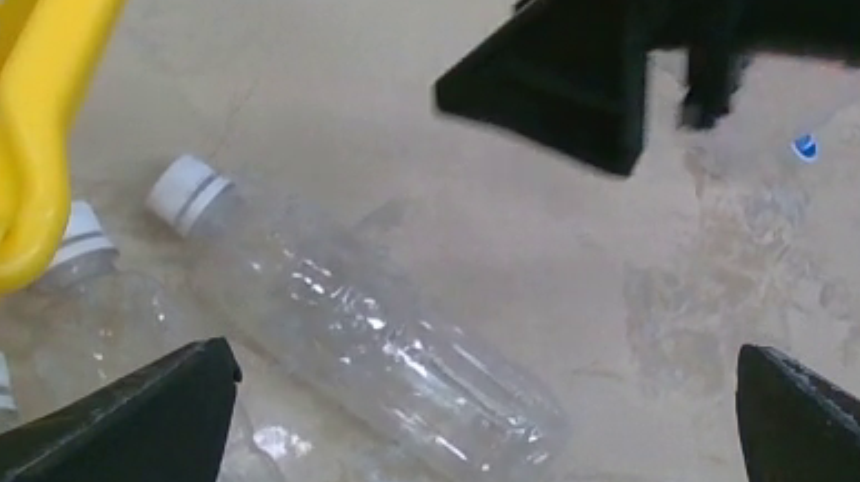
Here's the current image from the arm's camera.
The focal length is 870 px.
If the robot turns its camera a little to the left, does the white cap at (187, 185) move toward the middle of the view? Answer in JSON.
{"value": "yes"}

Right or left: which direction should I push the white cap at (187, 185) to widen its gap from the photo's centre line? Answer in JSON.
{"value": "left"}

